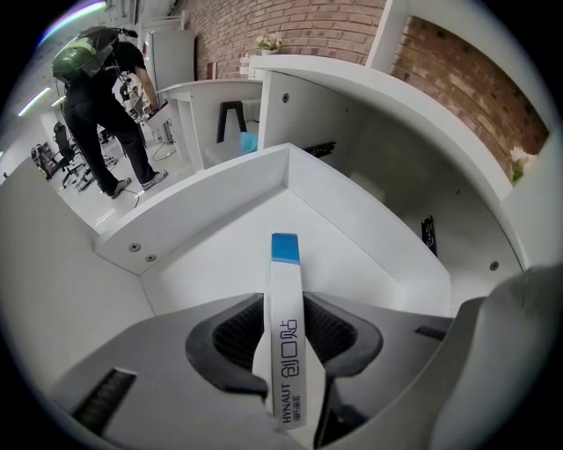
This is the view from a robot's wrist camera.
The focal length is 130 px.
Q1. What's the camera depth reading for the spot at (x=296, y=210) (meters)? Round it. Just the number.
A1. 0.23

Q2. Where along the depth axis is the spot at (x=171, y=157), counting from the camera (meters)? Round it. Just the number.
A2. 1.22

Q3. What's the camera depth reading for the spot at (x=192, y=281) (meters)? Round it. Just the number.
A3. 0.14

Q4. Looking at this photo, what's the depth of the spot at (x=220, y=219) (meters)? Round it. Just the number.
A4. 0.20

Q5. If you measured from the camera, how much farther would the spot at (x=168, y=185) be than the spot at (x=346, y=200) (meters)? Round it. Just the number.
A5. 0.78

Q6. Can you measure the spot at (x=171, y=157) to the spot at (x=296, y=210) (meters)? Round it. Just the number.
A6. 1.83

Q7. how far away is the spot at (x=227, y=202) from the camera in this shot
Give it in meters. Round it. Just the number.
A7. 0.19

